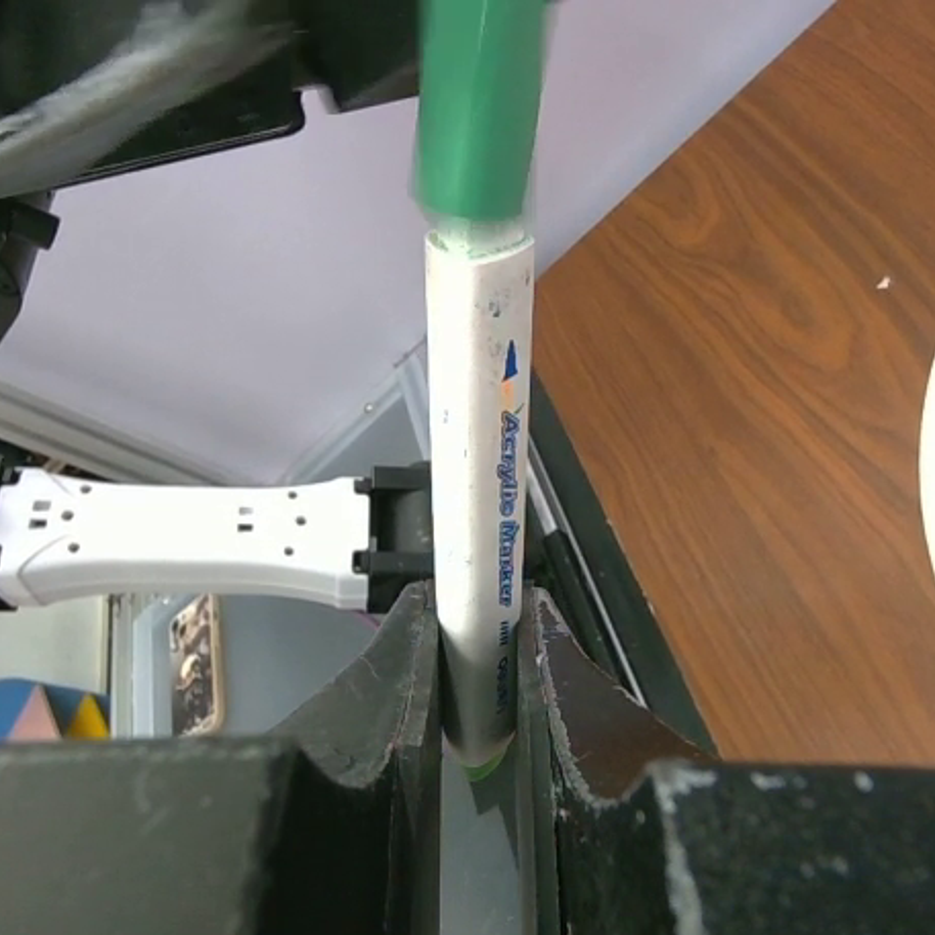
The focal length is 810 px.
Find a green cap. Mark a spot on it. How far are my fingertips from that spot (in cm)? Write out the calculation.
Where the fingertips would meet: at (481, 600), depth ≈ 14.9 cm
Green cap: at (483, 46), depth ≈ 7.4 cm
Forward = object depth - fingertip depth = 7.4 - 14.9 = -7.5 cm
Right of the fingertips ≈ 0.1 cm
Down from the fingertips ≈ -6.0 cm
Total distance = √(forward² + right² + down²) = √((-7.5)² + 0.1² + (-6.0)²) = 9.6 cm
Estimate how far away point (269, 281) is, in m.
0.650
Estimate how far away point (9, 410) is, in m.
0.640
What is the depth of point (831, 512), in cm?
43.9
